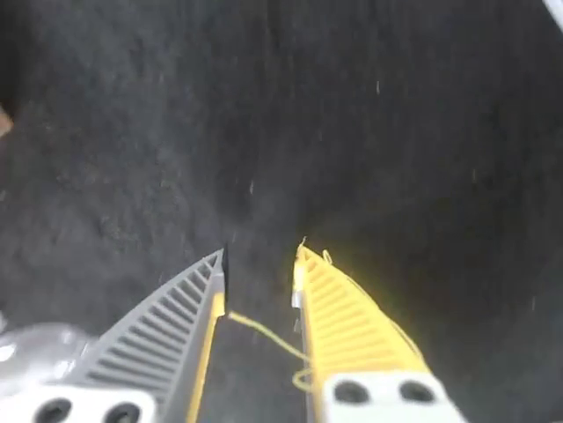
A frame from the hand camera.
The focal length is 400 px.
<question>Tell me: point x=397, y=381 or point x=215, y=213, which is nearer the camera?</question>
<answer>point x=397, y=381</answer>
<question>How far back from the lens is point x=471, y=381, in cm? Number only.</question>
<answer>17.2</answer>
<question>What is the distance between point x=331, y=142 and point x=441, y=287, measured point to point, in cm? Number only.</question>
<answer>7.2</answer>
